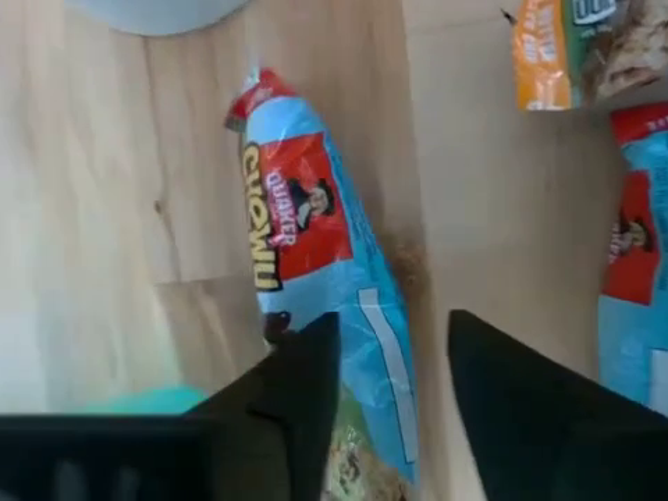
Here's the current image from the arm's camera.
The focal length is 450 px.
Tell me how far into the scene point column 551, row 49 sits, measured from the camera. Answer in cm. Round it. ~9cm.
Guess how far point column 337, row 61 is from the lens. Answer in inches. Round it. ~5in.
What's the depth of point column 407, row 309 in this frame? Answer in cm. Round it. ~13cm.
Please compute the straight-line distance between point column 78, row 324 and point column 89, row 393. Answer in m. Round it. ~0.02m.
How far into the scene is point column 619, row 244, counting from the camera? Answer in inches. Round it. ~4in.
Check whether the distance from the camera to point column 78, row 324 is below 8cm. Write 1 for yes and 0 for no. 0
